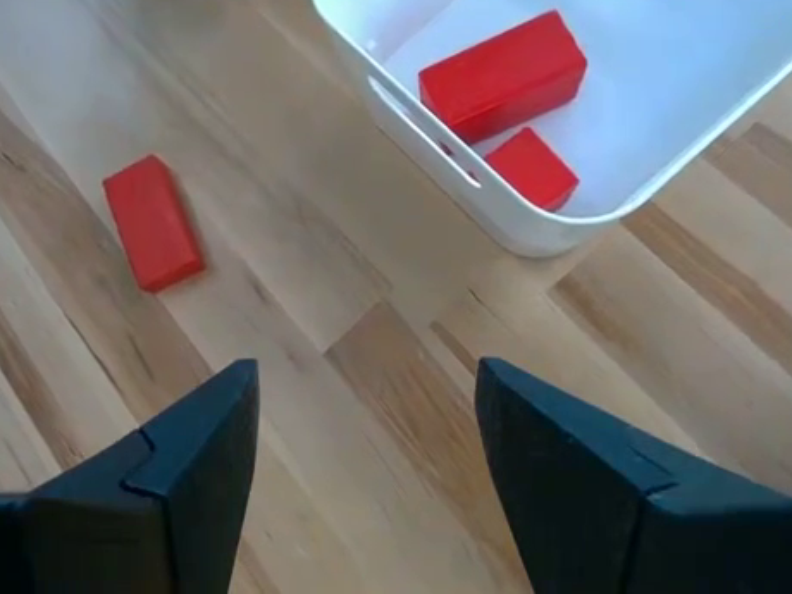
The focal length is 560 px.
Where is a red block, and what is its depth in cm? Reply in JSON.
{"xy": [154, 222], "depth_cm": 27.0}
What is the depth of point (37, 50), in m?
0.33
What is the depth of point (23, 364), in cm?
28.5
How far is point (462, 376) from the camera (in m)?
0.24
